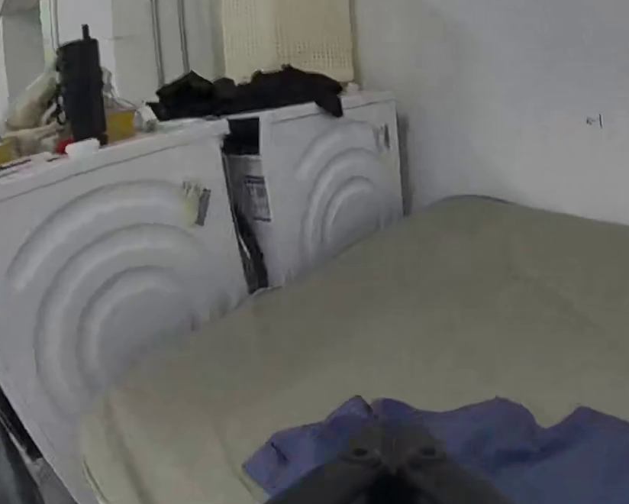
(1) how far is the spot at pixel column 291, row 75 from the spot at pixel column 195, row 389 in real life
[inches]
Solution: 31.8 inches
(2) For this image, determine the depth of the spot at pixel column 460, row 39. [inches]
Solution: 46.5 inches
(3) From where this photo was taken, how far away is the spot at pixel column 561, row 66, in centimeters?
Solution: 99.3 centimeters
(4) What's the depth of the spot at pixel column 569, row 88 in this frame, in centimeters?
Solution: 100.3 centimeters
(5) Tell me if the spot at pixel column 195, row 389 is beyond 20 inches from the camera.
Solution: yes
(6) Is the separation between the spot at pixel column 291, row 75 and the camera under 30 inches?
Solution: no
